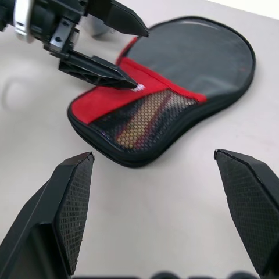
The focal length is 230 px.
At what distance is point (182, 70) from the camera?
283 mm

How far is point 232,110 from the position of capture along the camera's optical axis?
274 mm

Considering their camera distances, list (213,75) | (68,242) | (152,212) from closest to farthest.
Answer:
(68,242)
(152,212)
(213,75)

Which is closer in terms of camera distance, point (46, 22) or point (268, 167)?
point (268, 167)

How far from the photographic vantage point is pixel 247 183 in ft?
0.257

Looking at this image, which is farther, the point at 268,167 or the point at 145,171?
the point at 145,171

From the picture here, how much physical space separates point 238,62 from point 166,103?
12.6cm

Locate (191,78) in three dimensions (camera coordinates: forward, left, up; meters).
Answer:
(0.275, -0.062, 0.073)

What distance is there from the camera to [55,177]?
0.073m

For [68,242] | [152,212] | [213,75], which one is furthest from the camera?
[213,75]

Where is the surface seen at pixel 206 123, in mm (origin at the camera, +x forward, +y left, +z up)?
(264, -77, 18)

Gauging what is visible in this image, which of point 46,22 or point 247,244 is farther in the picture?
point 46,22

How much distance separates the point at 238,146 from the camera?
24.5 centimetres

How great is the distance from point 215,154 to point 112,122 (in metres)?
0.141

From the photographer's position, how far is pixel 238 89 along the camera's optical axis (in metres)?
0.271

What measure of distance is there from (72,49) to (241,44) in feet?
0.768

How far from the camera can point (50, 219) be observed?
0.059 meters

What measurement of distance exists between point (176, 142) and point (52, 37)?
16.0 centimetres

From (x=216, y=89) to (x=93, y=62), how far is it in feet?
0.463

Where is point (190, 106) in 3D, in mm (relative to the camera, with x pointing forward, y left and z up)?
(250, -55, 35)

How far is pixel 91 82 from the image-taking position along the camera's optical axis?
0.801 feet

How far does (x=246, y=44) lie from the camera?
0.323 m
